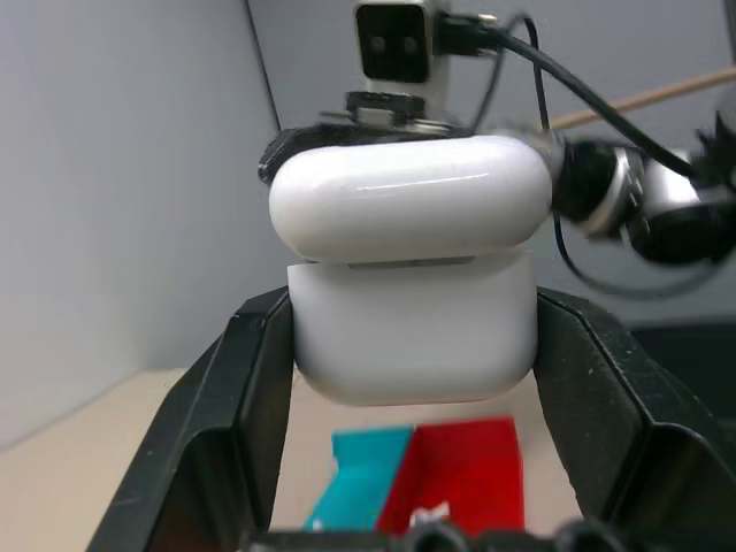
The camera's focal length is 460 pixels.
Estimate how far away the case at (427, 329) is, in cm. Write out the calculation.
Physical span ≈ 4.8 cm
Endpoints: (295, 339), (536, 322)
Span in pixels = √((536 - 295)² + (339 - 322)²) = 242 px
Distance = focal length × physical span / span in pixels = 460 × 4.8 / 242 = 9.1 cm
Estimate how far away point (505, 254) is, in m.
0.086
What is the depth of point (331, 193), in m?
0.077
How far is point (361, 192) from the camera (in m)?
0.077
